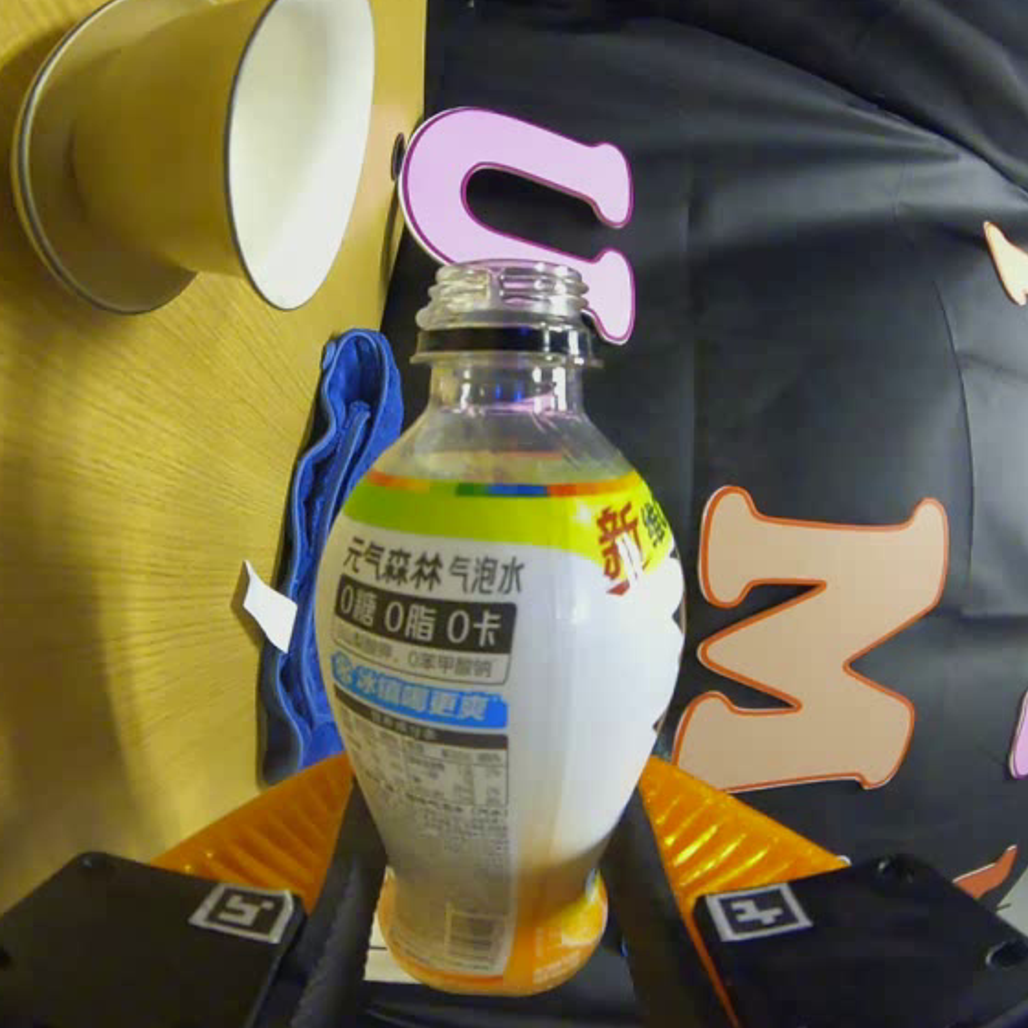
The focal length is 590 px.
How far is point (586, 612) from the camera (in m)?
0.072
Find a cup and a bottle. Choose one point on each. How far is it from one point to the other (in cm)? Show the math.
Cup: at (221, 116), depth ≈ 6.2 cm
Bottle: at (498, 579), depth ≈ 7.1 cm
Offset in the image plane ≈ 8.4 cm
Depth offset = 7.1 − 6.2 = 0.9 cm
Distance = √(offset in the image plane² + depth offset²) = √(8.4² + 0.9²) = 8.4 cm
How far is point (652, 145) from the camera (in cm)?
60.1
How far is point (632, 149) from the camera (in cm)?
60.6
